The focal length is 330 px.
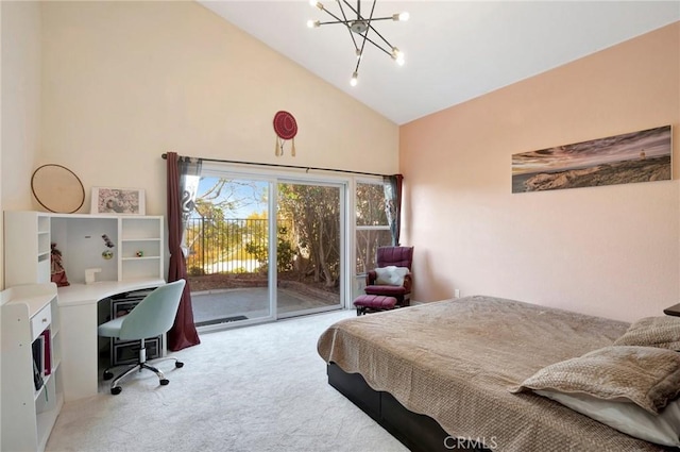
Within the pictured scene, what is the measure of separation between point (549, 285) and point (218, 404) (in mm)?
3343

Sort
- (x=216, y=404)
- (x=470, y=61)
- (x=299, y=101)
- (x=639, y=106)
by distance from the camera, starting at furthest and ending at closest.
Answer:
(x=299, y=101) > (x=470, y=61) > (x=639, y=106) > (x=216, y=404)

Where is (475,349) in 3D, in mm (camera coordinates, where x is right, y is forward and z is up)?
(833, 2035, -758)

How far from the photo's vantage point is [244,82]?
412 cm

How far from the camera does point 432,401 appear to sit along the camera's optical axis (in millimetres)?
1718

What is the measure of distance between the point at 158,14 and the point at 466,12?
322 centimetres

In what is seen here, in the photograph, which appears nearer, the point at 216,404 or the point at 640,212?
the point at 216,404

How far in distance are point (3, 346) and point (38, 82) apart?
2.48m

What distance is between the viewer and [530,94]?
11.9 ft

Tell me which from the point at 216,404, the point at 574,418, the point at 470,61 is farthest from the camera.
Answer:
the point at 470,61

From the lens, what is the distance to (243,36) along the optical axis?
4125 millimetres

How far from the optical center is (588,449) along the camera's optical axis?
116cm

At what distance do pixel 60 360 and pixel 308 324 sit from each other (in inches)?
98.4

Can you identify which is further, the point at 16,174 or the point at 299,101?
the point at 299,101

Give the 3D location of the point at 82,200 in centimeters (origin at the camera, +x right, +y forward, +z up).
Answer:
(-250, 321, 25)

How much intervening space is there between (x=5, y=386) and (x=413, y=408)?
2.24 metres

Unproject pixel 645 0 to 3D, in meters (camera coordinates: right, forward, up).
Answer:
(2.36, 2.55, 1.74)

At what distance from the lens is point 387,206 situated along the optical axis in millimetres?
5309

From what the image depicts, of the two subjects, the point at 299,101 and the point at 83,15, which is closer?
the point at 83,15

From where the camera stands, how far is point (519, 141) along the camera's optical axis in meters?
3.76

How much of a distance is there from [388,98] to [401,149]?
0.93 meters

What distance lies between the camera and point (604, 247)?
10.2ft

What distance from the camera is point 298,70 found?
14.9 ft
